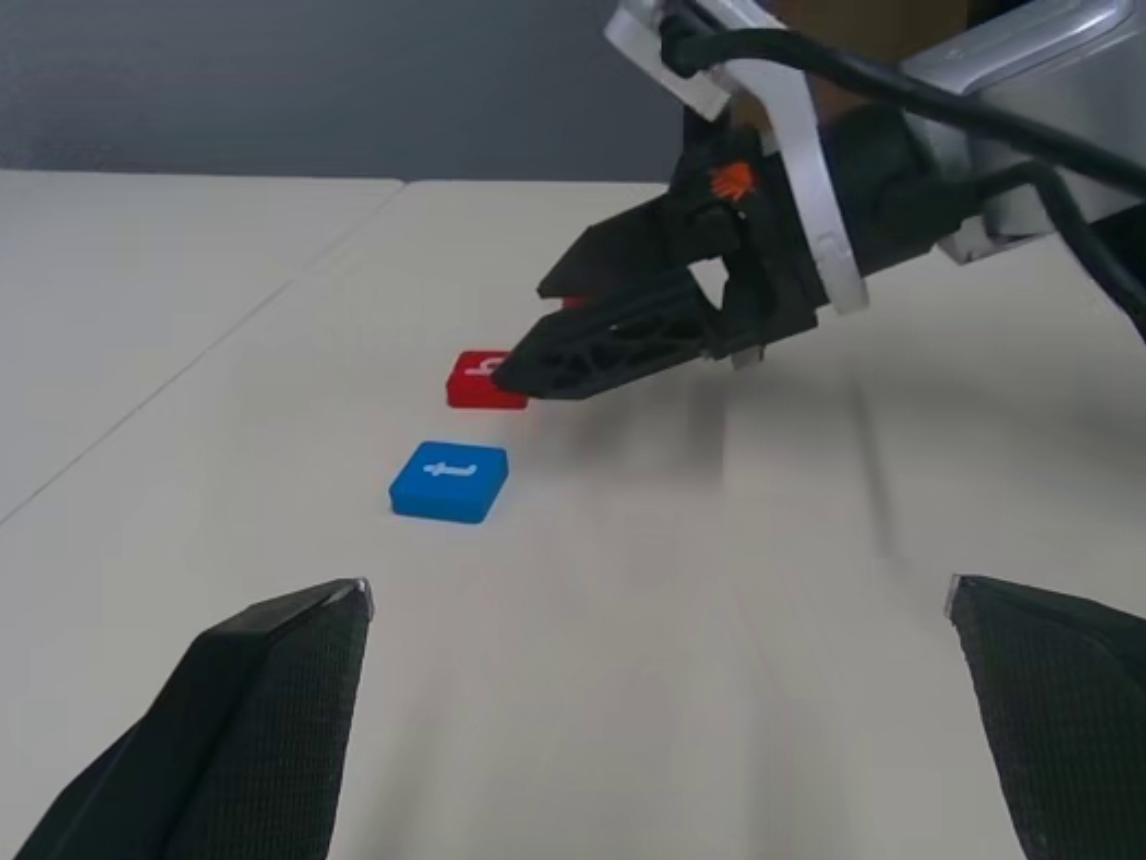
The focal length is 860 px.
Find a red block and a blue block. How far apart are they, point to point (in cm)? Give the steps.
Red block: at (472, 387), depth ≈ 32.7 cm
Blue block: at (448, 481), depth ≈ 27.6 cm
Difference across the image ≈ 3.9 cm
Depth difference = 32.7 - 27.6 = 5.1 cm
Distance = √(difference across the image² + depth difference²) = √(3.9² + 5.1²) = 6.4 cm
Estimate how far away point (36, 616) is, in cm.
24.7
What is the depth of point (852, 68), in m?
0.194
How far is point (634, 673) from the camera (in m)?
0.219
